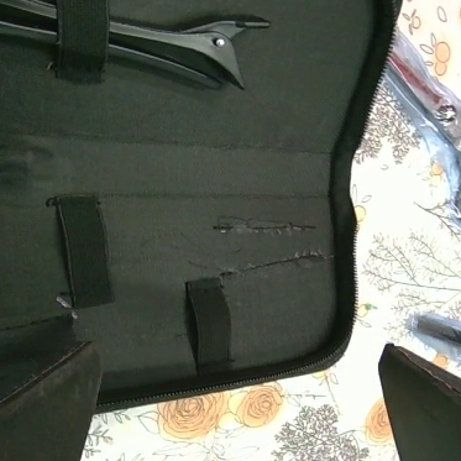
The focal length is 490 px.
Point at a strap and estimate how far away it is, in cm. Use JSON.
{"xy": [82, 33], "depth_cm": 15.3}
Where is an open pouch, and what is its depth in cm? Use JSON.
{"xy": [168, 241], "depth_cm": 20.3}
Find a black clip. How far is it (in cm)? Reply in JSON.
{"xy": [168, 38], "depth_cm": 16.5}
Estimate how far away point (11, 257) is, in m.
0.175
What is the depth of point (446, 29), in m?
0.252
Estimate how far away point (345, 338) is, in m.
0.240
